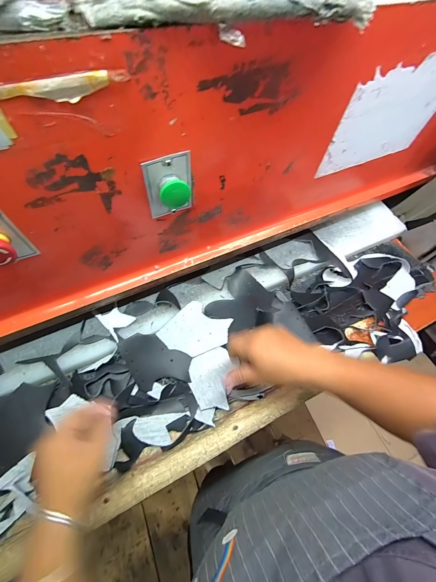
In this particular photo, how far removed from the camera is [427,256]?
176.5cm

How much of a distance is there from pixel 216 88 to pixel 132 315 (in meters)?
0.375

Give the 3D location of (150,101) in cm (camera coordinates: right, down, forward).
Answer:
(-6.4, -17.9, 24.1)

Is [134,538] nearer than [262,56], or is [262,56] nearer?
[262,56]

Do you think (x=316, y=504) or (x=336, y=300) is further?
(x=336, y=300)

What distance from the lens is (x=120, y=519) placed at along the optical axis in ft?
3.272

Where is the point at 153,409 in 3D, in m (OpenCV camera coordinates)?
(-0.109, 0.200, 0.432)

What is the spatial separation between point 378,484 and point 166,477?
0.275 m

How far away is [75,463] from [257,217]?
558 mm

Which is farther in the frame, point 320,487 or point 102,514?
point 102,514

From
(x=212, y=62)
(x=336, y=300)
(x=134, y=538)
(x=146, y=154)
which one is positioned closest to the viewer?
(x=212, y=62)

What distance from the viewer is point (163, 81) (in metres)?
0.234

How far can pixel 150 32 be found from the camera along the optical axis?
0.202m

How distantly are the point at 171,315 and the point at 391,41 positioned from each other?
1.610ft

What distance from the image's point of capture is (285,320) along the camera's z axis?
498 millimetres

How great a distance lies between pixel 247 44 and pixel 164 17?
0.087m

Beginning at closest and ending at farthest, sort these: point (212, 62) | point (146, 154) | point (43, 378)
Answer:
point (212, 62) → point (146, 154) → point (43, 378)

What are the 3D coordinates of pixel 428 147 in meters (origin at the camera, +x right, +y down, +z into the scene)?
(0.488, -0.332, 0.591)

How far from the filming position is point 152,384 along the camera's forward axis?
462 mm

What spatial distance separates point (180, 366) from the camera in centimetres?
47.8

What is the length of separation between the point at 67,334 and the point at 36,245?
0.199m

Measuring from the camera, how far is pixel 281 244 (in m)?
0.596

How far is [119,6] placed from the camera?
0.186m
